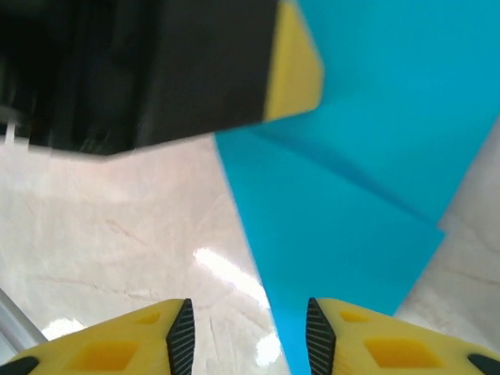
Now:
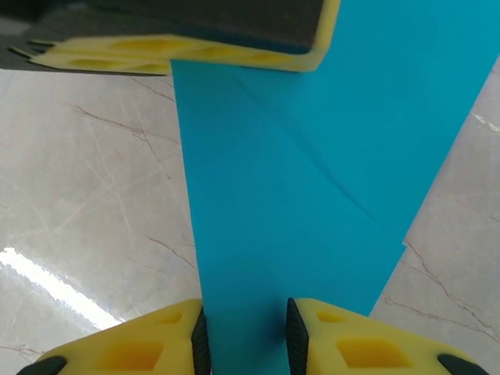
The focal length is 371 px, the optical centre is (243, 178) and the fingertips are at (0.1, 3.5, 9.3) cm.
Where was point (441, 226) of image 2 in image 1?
[494, 199]
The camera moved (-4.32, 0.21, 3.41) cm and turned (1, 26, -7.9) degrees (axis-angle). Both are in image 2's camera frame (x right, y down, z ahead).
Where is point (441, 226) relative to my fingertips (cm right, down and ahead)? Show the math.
Same point in image 1: (494, 199)
Lens distortion: small
Corrected for the turn = (494, 199) rotated by (-1, -26, 7.9) degrees = (292, 220)
Disparity in x = 292 - 441 = -149 px
Pixels from centre = 292 - 243 = 49 px
Depth = (focal length · move right - pixels from centre · move ahead) / disparity = (371 · (-4.32) - 49 · 3.41) / (-149) = (-1602.72 - 167.09) / (-149) = -1769.81 / (-149) = 11.9 cm
Right of the camera = (x - centre x) · depth / focal length = (441 - 243) · 11.9 / 371 = 6.4 cm
Down from the camera = (y - centre y) · depth / focal length = (226 - 178) · 11.9 / 371 = 1.5 cm
From the fingertips = (right, down, depth) - fingertips = (6.4, 1.5, 11.9) - (0.1, 3.5, 9.3) = (6.3, -2.0, 2.6) cm
Would the fingertips close on that exact spot? no
